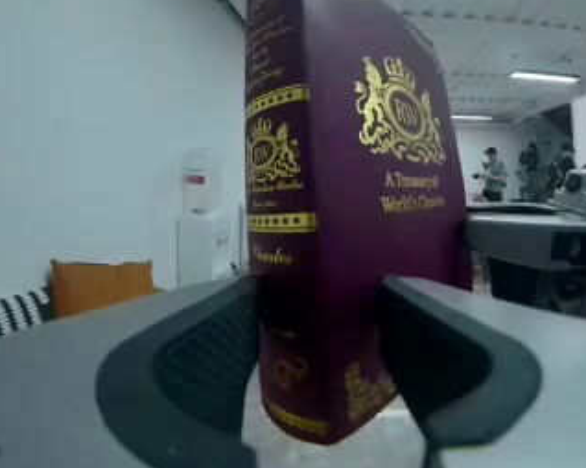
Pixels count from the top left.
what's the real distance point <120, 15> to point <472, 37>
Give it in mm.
approx 3399 mm
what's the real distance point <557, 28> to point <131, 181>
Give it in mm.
approx 4203 mm
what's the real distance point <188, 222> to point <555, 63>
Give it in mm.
approx 5050 mm
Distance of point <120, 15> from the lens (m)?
I'd say 1.010 m.
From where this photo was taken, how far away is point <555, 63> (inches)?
About 97.0 in from the camera.
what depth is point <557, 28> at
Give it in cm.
Maybe 165.5 cm.
